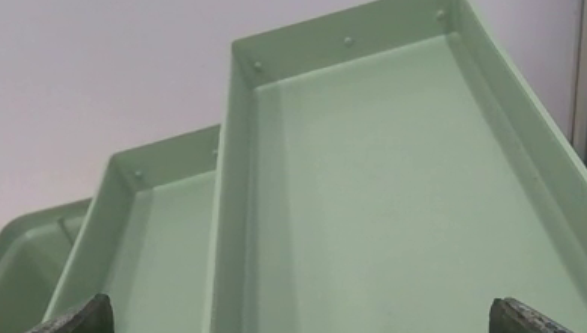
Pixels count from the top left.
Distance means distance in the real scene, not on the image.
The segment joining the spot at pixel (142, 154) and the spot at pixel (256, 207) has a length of 19 centimeters.
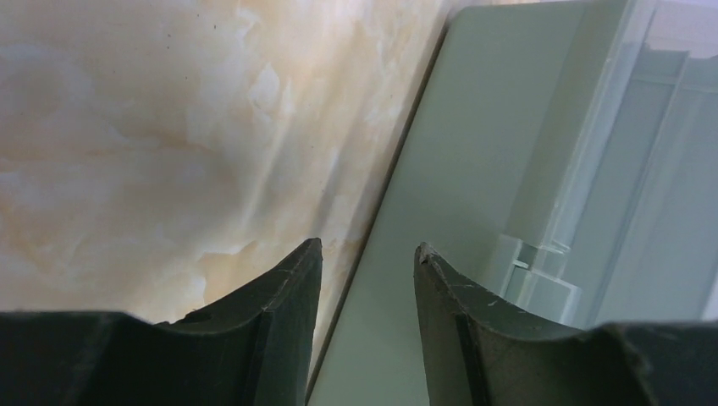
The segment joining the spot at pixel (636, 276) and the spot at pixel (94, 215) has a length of 25 centimeters.
